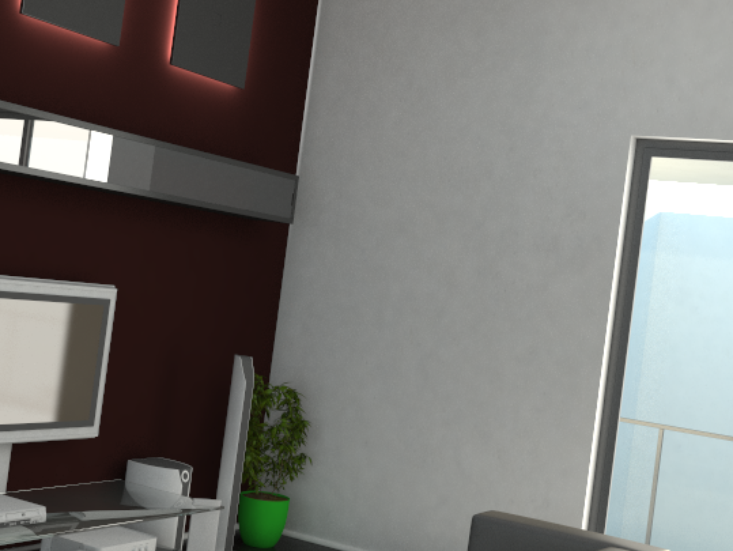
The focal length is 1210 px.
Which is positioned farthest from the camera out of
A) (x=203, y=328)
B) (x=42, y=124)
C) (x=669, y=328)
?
(x=203, y=328)

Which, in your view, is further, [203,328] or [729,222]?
[203,328]

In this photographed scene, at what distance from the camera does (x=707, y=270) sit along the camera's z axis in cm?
665

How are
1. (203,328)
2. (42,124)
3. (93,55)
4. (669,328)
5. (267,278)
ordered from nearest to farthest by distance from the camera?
(42,124) → (93,55) → (669,328) → (203,328) → (267,278)

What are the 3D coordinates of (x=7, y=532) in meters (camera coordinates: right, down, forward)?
(-1.53, 1.10, 5.19)

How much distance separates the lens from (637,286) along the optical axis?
6.85 metres

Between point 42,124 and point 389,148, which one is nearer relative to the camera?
point 42,124

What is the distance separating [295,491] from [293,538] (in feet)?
0.96

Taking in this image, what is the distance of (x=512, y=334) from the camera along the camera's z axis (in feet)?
23.3

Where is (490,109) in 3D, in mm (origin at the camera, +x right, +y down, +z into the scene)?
(749, -1004, 7280)

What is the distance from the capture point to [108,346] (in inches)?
249

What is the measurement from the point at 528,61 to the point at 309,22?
5.18 feet

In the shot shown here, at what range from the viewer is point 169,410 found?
7113 mm

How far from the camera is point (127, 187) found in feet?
20.2

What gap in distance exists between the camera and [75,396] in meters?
6.16

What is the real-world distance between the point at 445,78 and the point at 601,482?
2.61 m

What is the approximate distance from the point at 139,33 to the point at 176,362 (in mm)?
1917

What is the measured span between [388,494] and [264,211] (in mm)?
1903

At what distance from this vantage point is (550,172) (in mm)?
7057

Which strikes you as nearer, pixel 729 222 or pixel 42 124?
pixel 42 124

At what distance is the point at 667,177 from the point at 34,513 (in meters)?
3.83

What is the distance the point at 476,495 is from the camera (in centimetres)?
715

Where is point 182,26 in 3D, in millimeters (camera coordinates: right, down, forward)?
(-1029, -1396, 6765)
